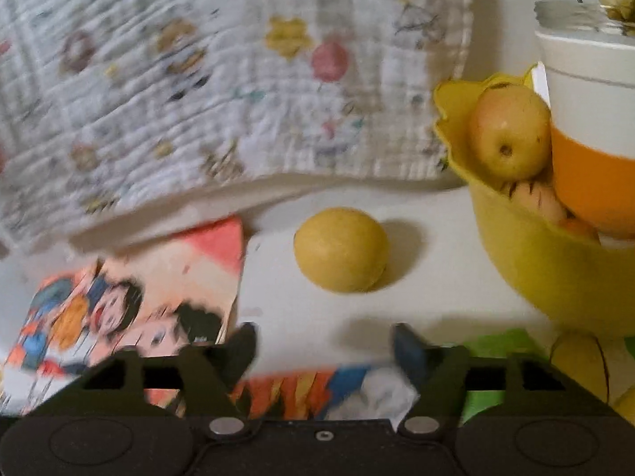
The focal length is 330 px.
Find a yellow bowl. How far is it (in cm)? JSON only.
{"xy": [604, 291], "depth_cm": 9.8}
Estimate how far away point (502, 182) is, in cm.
17.0
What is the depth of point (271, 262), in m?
0.27
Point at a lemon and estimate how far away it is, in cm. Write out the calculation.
Location: (342, 247)
Opposite edges: (294, 250), (388, 250)
Apparent span = 388 − 294 = 94 px
Actual span ≈ 5.8 cm
Depth = focal length × actual span ÷ apparent span = 330 × 5.8 ÷ 94 = 20.4 cm
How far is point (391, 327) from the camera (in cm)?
19.7
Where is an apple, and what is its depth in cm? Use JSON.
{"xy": [510, 121], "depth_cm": 14.8}
